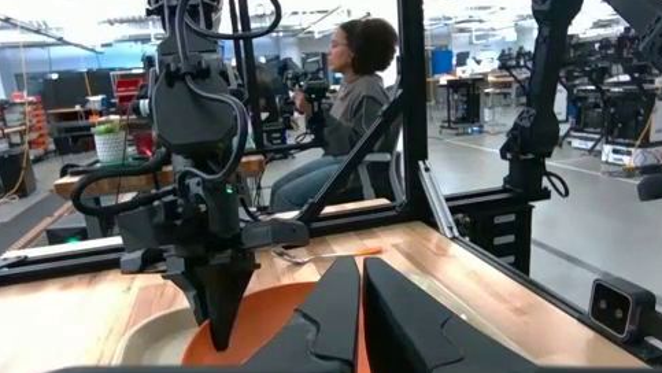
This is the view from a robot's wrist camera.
Is the surface at (x=525, y=263) less than 50 centimetres out from the lens?
Options: Yes | No
No
Guess how far the surface at (x=299, y=350) is from the lens.
Options: 10.0 centimetres | 2.4 centimetres | 3.9 centimetres | 6.2 centimetres
6.2 centimetres
At what distance from the camera does the surface at (x=632, y=137) appear?
Options: 478.5 centimetres | 287.0 centimetres
478.5 centimetres
